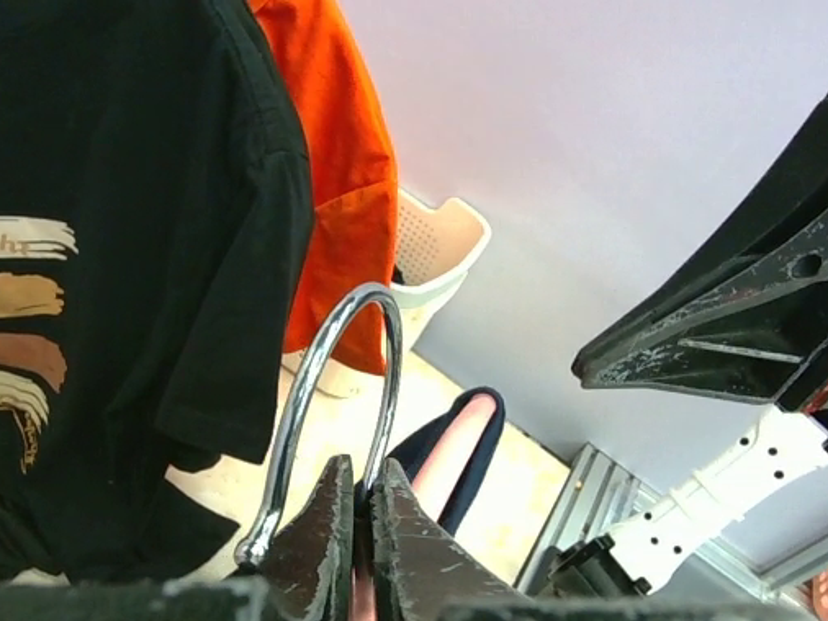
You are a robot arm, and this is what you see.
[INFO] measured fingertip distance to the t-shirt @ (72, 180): 29.9cm
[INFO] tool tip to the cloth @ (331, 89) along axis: 30.9cm
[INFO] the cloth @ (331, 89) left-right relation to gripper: left
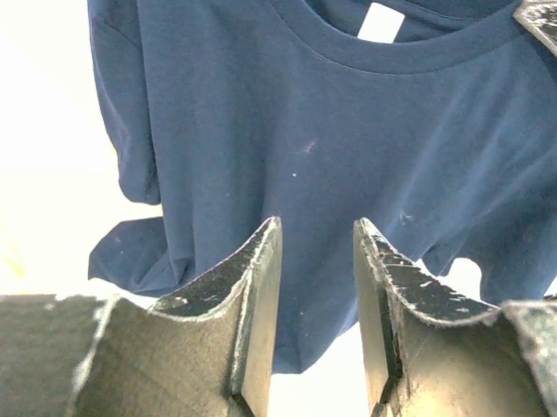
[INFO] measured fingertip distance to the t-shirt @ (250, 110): 20.4cm
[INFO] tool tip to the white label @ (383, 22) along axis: 18.0cm
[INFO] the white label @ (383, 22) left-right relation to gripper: right
